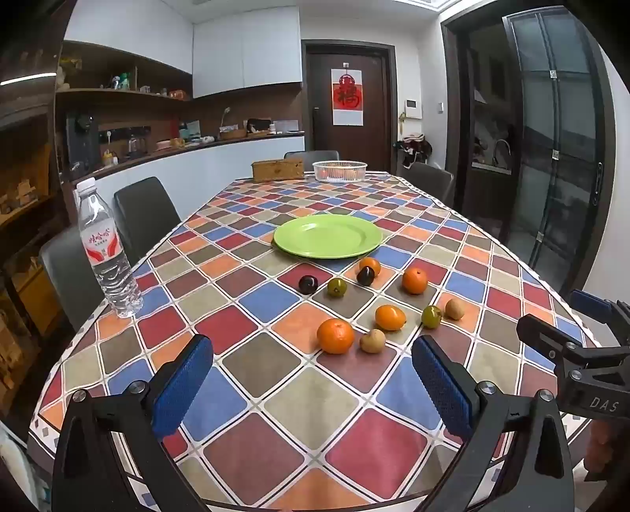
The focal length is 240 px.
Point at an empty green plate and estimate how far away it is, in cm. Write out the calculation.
Location: (328, 236)
Edge pixels: (273, 235), (383, 238)
Size in pixels = √((383 - 273)² + (238 - 235)²) = 110 px
Physical size ≈ 22.0 cm
Distance from the camera = focal length · physical size / size in pixels = 240 · 22.0 / 110 = 48.0 cm
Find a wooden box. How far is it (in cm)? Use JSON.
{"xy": [278, 169], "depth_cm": 109.5}
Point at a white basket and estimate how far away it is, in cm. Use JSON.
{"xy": [340, 170], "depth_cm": 99.4}
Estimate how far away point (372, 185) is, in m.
0.974
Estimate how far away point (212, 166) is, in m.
1.970
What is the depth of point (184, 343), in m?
0.264
